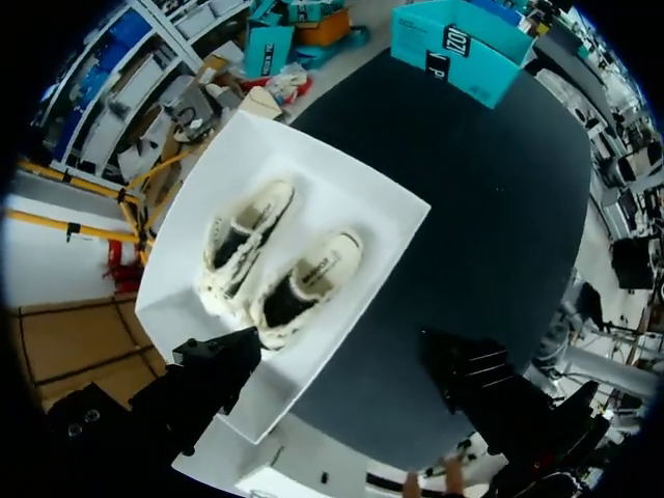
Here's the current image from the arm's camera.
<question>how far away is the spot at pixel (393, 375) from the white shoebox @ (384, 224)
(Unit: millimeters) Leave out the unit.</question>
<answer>252</answer>
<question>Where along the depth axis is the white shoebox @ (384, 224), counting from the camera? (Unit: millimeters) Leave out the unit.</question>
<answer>341</answer>
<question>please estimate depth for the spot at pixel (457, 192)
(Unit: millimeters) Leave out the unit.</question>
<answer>330</answer>
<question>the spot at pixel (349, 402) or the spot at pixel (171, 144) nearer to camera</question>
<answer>spot at pixel (349, 402)</answer>
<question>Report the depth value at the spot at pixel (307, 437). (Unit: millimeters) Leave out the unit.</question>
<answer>410</answer>
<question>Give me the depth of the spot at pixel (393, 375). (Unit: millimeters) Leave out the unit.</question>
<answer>323</answer>
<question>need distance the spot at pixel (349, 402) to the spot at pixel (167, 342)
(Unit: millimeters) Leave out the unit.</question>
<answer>327</answer>
